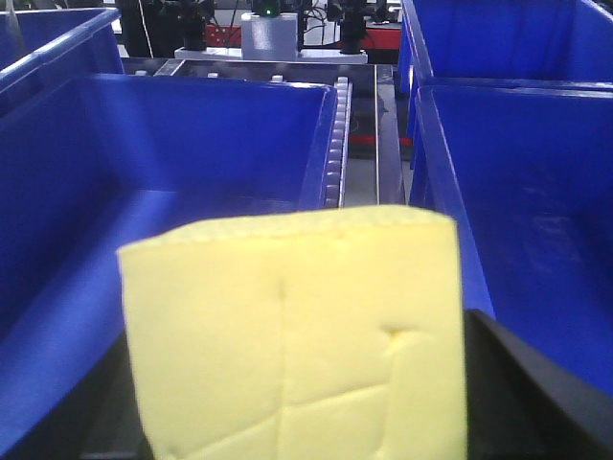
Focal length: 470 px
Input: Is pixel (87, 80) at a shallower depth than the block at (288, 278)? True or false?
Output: False.
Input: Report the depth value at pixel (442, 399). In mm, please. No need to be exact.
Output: Around 86 mm.
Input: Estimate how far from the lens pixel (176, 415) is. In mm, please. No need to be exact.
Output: Maybe 80 mm.
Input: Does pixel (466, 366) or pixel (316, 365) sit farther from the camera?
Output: That's pixel (466, 366).
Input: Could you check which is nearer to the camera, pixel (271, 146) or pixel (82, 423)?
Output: Pretty sure it's pixel (82, 423).
